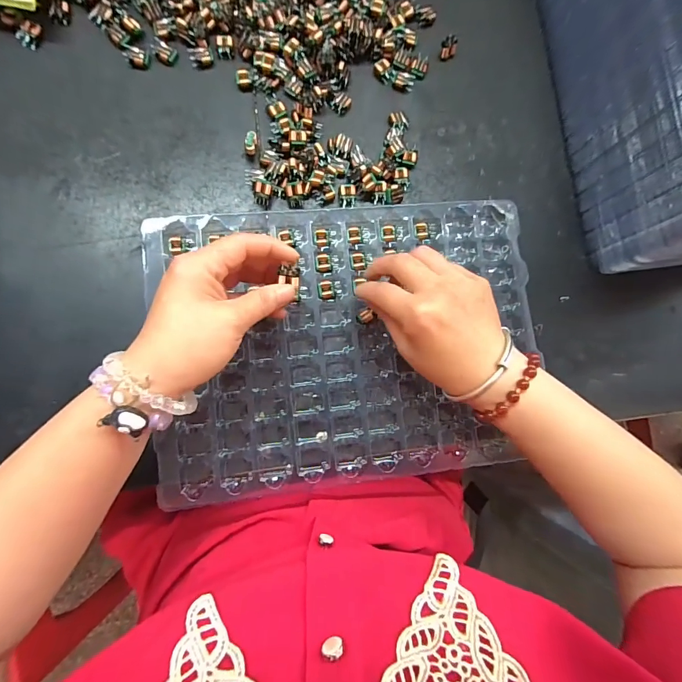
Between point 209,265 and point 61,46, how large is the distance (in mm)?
295

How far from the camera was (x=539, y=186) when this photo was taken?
14.50 inches

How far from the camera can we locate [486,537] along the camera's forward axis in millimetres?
864

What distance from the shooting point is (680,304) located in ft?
1.241

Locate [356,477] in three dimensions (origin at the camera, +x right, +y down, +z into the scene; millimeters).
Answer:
(13, 111, 297)

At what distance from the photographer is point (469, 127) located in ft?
1.199

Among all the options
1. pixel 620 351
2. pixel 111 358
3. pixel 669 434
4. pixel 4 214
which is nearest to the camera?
pixel 111 358

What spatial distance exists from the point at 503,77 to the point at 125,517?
2.014ft

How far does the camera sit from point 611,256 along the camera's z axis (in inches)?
13.24

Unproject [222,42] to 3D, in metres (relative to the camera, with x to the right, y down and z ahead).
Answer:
(-0.108, -0.274, 0.334)

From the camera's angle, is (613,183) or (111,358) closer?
(111,358)

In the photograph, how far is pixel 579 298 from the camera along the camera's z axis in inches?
14.17

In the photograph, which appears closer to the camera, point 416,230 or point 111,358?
point 111,358

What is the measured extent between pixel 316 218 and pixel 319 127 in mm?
87

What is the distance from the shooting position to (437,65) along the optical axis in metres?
0.363

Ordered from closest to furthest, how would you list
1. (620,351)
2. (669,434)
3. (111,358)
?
(111,358), (620,351), (669,434)

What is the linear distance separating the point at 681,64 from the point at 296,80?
0.300m

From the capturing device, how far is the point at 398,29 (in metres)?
0.355

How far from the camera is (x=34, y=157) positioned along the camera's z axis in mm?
311

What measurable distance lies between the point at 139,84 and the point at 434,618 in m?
0.462

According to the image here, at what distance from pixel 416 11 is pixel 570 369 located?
0.380 meters

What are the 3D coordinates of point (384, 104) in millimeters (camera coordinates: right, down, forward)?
(43, -231, 355)

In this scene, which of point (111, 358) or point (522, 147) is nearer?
point (111, 358)
